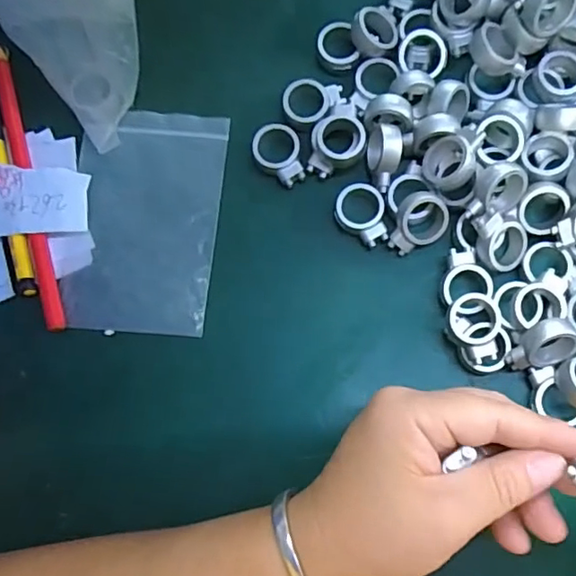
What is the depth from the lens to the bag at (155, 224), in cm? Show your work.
Opposite edges: (158, 113), (129, 333)
True size parallel to the image plane ~ 11.9 cm
Apparent size = sqrt((158 - 129)**2 + (333 - 113)**2) = 222 px
Focal length ~ 540 px
Depth = focal length * true size / apparent size = 540 * 11.9 / 222 = 28.9 cm
